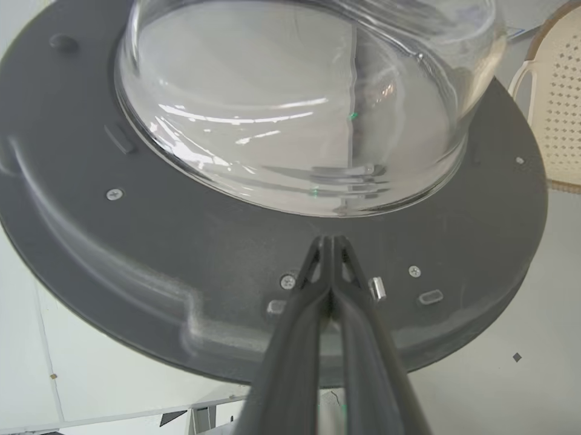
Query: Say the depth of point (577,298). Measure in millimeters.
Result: 378 millimeters
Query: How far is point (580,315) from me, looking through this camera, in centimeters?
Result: 37.1 centimeters
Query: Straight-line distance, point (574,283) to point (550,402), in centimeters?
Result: 17.8 centimeters
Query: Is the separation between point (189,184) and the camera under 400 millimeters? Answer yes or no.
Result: Yes
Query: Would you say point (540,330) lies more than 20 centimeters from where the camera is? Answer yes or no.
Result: Yes
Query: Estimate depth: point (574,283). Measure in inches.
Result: 15.1 inches
